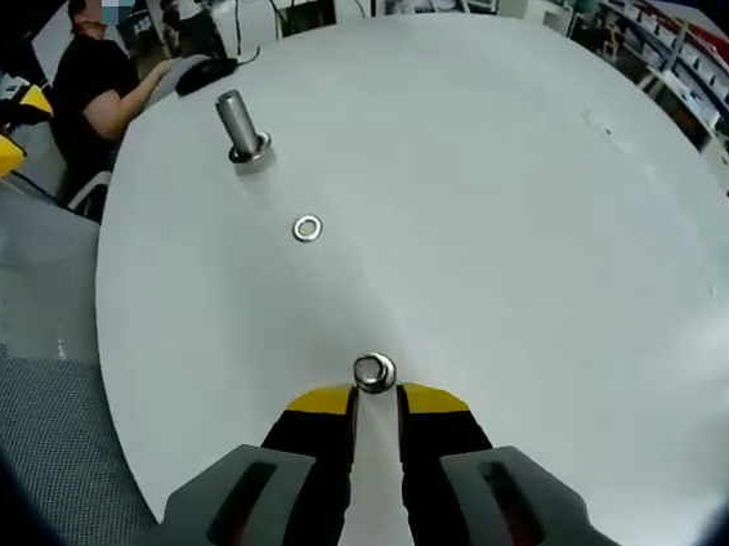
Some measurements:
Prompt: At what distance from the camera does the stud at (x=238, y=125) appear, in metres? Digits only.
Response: 0.157

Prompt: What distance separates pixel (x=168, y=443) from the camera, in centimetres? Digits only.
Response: 11.5

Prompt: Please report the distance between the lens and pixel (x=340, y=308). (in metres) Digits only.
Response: 0.146

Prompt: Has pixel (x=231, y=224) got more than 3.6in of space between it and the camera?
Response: Yes.

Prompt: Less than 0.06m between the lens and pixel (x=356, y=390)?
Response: No.

